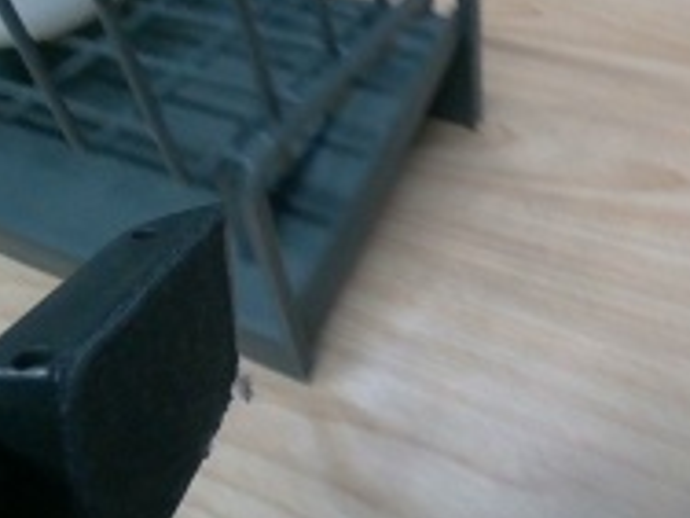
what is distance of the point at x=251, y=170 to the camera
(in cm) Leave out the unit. 14.0
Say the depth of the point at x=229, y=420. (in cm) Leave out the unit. 17.9
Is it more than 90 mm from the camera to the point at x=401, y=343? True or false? true
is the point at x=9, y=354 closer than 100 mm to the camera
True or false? true
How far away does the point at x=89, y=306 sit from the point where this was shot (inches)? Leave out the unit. 2.9
